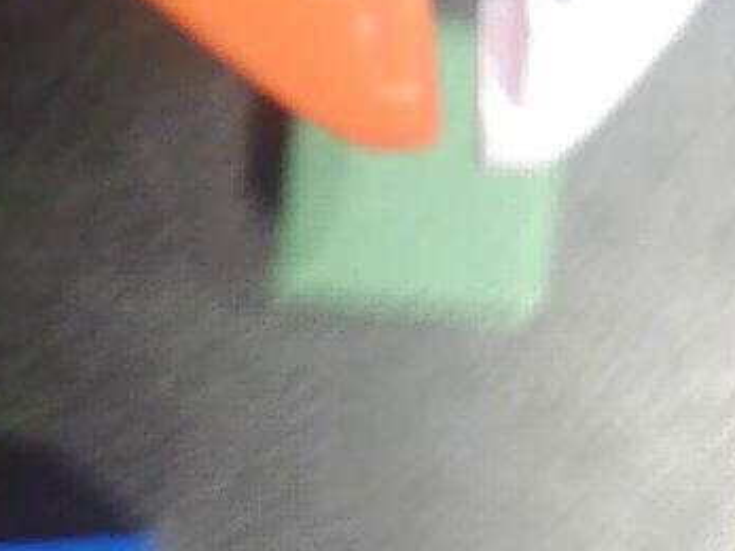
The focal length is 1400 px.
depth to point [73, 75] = 11.3 centimetres
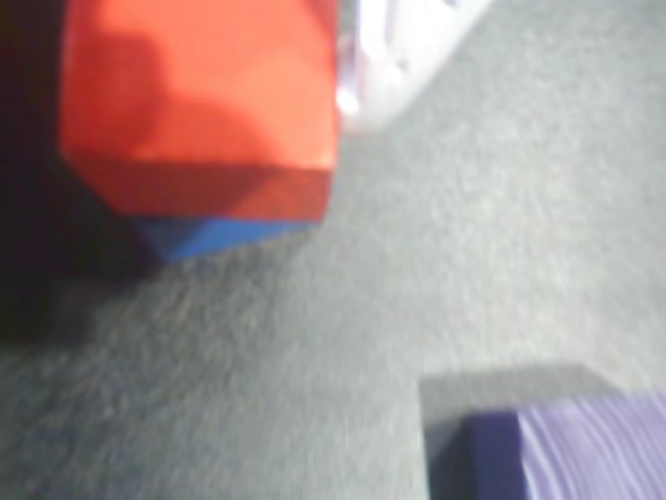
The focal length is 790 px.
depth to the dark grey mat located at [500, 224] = 12.3 centimetres
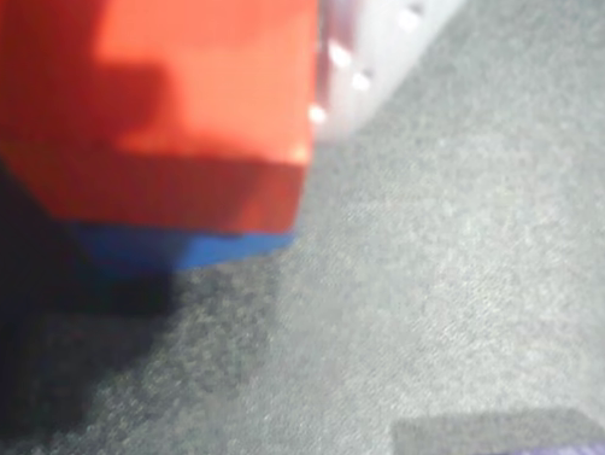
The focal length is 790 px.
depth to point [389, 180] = 12.2 centimetres
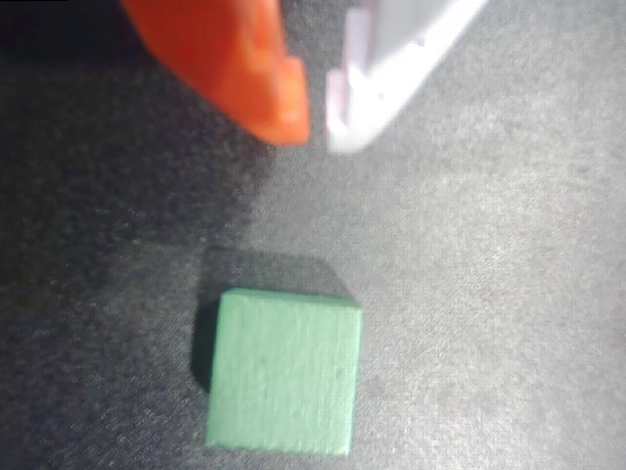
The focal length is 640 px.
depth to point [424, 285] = 13.3 centimetres
